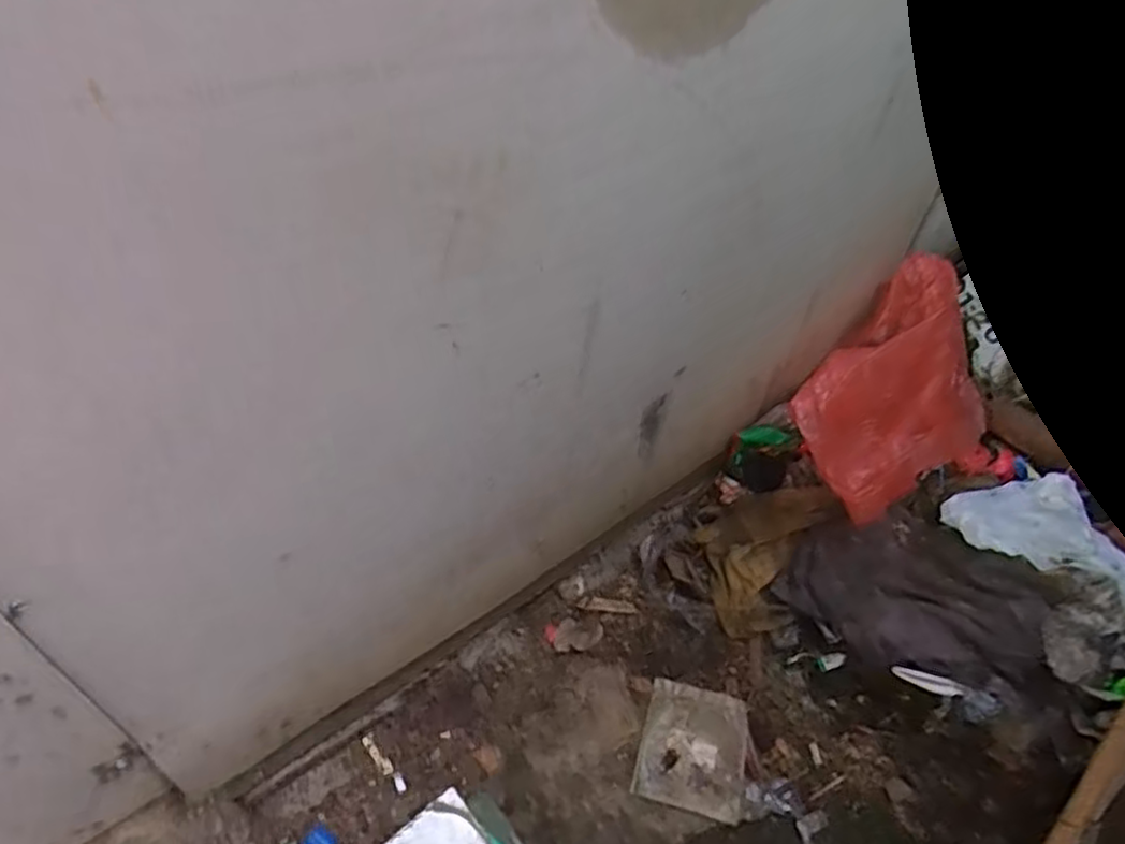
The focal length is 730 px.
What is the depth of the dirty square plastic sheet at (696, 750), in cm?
101.9
